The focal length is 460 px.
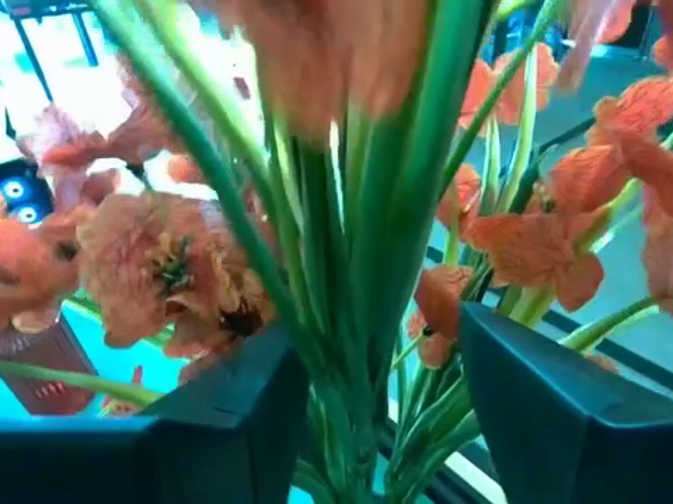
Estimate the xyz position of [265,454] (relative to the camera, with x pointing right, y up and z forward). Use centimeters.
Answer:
(-1.0, -3.0, 6.7)

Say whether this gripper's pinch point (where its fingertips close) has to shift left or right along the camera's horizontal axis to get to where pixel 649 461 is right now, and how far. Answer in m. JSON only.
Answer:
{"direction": "right", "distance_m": 0.019}

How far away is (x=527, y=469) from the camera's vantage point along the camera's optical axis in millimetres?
74

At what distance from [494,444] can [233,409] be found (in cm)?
5.4

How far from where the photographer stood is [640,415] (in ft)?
0.18

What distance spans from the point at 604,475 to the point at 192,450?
1.93 inches

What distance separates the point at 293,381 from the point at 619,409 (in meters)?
0.05

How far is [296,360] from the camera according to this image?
0.278 feet

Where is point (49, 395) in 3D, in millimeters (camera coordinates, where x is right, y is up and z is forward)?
(-248, -124, 400)

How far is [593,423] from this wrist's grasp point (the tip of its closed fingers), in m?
0.06

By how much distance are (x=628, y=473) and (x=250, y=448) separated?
1.81 inches

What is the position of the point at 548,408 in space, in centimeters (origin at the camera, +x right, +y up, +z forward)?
(3.2, -2.3, 6.7)

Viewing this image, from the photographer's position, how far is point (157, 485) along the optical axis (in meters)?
0.04

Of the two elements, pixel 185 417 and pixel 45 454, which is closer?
pixel 45 454

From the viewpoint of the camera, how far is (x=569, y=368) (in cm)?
7.0

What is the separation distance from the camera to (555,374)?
0.223ft

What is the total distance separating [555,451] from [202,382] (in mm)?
53

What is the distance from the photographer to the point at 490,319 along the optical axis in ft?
0.30

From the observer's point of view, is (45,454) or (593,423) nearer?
(45,454)

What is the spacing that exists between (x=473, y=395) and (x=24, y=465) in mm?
82

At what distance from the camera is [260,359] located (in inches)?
2.95

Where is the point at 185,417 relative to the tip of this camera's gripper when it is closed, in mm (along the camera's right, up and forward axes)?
(-33, -3, -51)

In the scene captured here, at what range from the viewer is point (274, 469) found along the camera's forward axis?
0.07m
